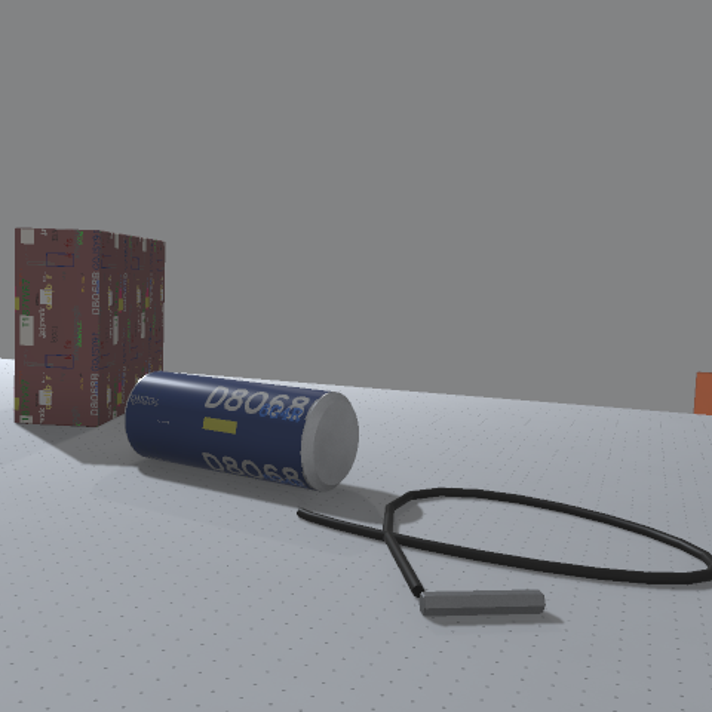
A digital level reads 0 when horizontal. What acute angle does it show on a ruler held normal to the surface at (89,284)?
Approximately 0°
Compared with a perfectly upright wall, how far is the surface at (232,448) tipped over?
Approximately 14°
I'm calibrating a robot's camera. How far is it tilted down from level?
Approximately 5°
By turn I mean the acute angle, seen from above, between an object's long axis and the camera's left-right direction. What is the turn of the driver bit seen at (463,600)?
Approximately 10°
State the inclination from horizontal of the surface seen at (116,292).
Approximately 90°
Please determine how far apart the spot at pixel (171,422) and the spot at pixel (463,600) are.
Approximately 23.8 cm
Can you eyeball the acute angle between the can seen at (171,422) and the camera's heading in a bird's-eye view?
Approximately 59°
